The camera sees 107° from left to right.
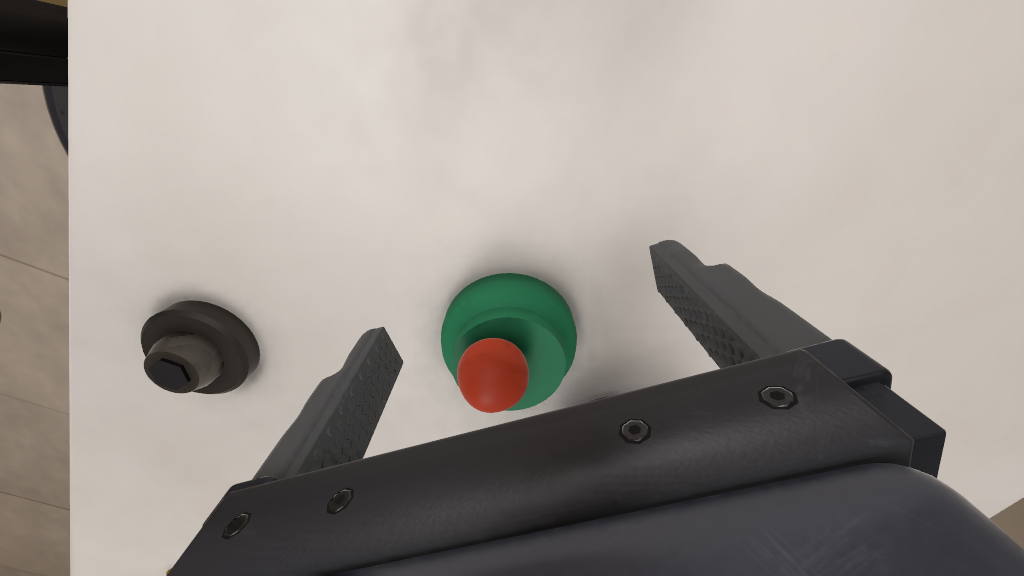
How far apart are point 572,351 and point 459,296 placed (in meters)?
0.089

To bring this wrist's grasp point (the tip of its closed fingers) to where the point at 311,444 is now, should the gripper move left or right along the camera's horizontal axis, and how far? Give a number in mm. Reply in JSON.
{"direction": "left", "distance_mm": 57}

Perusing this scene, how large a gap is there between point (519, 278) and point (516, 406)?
0.090 metres

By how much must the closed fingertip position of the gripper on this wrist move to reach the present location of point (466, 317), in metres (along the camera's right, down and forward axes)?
(-0.032, 0.011, 0.097)

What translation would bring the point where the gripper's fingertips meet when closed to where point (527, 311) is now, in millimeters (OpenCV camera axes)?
(8, 7, 90)

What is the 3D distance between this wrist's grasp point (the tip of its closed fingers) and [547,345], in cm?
9.6

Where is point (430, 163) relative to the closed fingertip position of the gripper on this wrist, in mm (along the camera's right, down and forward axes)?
(-53, -86, 81)

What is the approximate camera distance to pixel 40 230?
42.71 inches

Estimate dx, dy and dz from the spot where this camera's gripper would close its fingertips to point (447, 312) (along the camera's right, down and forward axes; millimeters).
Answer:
(-48, 9, 113)

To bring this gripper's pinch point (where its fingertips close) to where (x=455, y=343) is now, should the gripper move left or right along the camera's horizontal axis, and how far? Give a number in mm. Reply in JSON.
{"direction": "left", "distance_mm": 39}

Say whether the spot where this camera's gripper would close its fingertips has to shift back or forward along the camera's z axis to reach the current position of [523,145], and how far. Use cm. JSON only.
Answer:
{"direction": "forward", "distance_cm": 7.6}

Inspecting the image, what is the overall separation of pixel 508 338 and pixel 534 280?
0.047 m

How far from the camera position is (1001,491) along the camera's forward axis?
0.366 metres

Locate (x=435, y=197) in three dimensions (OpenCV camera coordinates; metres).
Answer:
(-0.050, -0.059, 0.246)

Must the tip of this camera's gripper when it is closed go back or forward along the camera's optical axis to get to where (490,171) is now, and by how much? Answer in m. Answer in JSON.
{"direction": "forward", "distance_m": 0.083}

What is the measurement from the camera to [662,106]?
8.77 inches

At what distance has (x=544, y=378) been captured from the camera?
25.6cm

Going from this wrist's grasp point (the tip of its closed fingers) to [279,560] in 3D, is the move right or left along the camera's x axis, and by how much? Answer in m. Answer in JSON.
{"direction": "left", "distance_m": 0.038}

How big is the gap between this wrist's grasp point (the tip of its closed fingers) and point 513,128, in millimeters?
127

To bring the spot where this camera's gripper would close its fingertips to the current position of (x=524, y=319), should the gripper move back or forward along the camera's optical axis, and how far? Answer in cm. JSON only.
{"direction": "forward", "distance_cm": 8.1}
